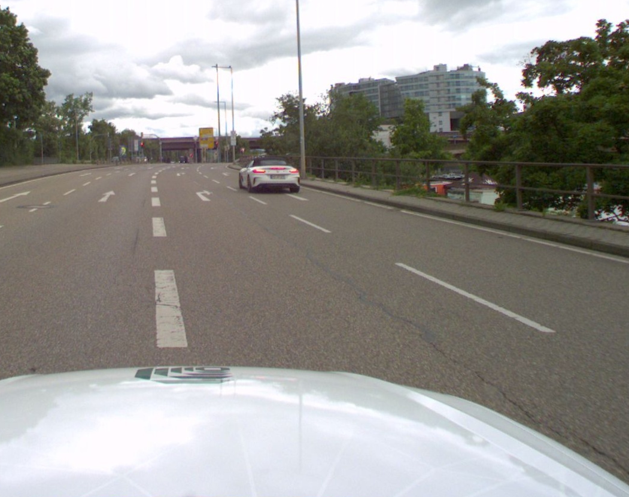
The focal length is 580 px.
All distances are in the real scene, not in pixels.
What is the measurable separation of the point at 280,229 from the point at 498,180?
6.12m

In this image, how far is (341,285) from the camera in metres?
7.01

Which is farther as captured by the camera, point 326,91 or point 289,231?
point 326,91

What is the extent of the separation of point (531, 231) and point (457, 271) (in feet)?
13.3

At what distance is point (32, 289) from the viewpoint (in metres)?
6.07

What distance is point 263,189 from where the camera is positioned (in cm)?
2132

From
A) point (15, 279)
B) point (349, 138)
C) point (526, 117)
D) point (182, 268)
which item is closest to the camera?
point (15, 279)

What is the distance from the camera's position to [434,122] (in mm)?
73714

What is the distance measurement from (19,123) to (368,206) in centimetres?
5985

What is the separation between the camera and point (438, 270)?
7.97 metres

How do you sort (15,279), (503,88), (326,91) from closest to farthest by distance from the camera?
(15,279) → (503,88) → (326,91)

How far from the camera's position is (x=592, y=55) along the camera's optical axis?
15381 mm

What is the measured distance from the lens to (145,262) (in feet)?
25.3

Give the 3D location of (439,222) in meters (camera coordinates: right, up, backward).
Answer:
(2.44, 0.60, -13.24)

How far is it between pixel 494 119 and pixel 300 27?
1405 cm

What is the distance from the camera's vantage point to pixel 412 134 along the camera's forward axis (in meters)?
71.5

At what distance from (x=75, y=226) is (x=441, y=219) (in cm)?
802

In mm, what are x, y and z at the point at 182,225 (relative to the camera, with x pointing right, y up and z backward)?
(-2728, 414, -11693)

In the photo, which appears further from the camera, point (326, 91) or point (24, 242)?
point (326, 91)

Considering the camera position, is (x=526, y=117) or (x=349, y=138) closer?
(x=526, y=117)

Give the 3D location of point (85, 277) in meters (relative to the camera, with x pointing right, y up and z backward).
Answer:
(-2.80, -0.39, -6.80)

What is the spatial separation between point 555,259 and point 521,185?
5640 mm

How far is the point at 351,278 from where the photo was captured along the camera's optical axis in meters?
7.45
